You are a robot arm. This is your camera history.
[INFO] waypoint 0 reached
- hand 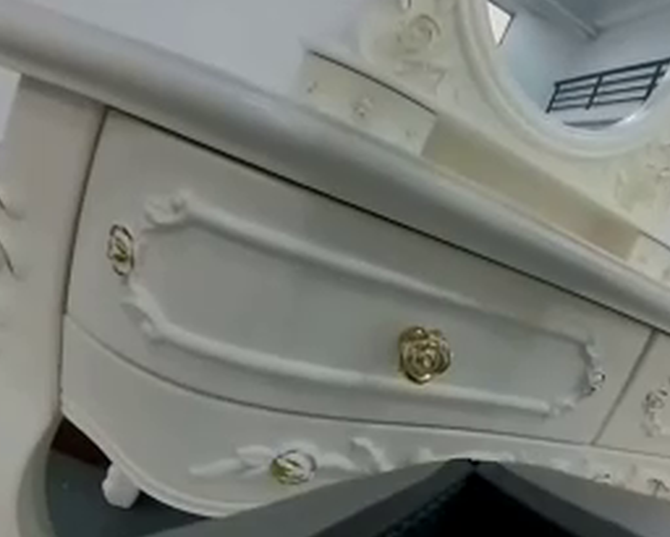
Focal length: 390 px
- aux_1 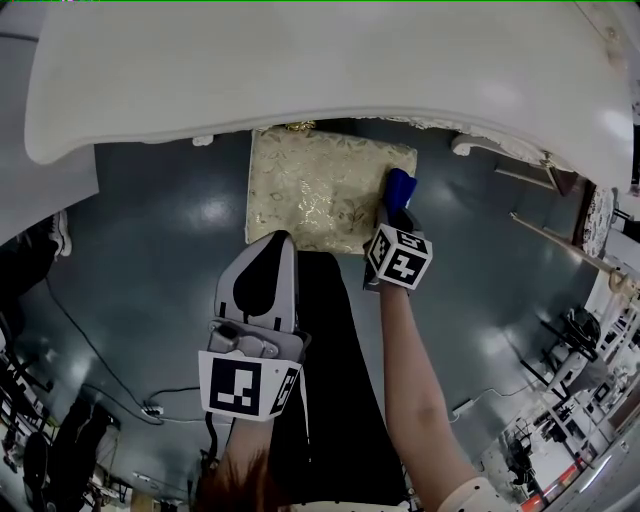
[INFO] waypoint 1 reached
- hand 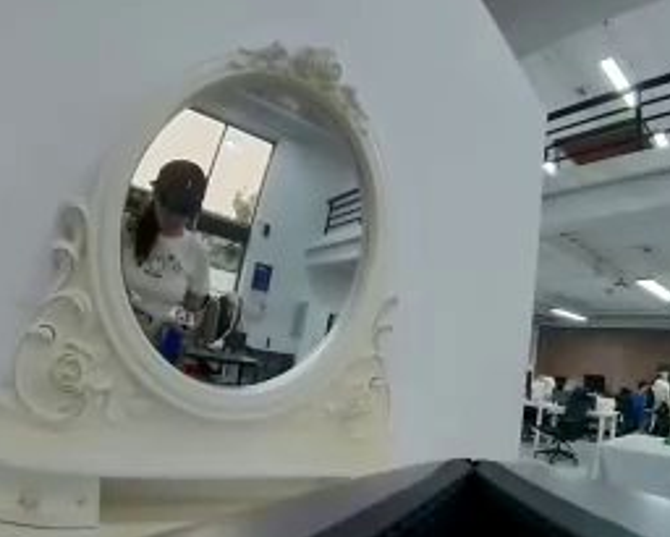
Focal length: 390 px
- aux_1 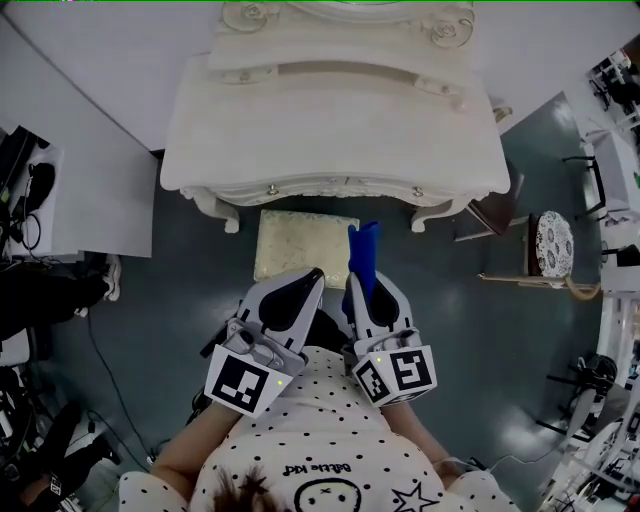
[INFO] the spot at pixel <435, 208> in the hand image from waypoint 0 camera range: 183 mm
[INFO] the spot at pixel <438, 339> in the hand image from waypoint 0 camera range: 208 mm
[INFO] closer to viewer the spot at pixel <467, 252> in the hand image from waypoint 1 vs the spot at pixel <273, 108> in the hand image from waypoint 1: the spot at pixel <273, 108> in the hand image from waypoint 1
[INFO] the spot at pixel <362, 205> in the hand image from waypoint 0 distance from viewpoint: 188 mm
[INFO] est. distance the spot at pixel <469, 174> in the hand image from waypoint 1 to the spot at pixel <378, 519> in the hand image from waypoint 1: 1082 mm
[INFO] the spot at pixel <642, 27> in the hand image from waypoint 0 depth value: 545 mm
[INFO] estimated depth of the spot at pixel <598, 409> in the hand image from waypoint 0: 264 mm
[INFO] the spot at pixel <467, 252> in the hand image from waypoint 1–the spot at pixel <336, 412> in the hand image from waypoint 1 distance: 530 mm
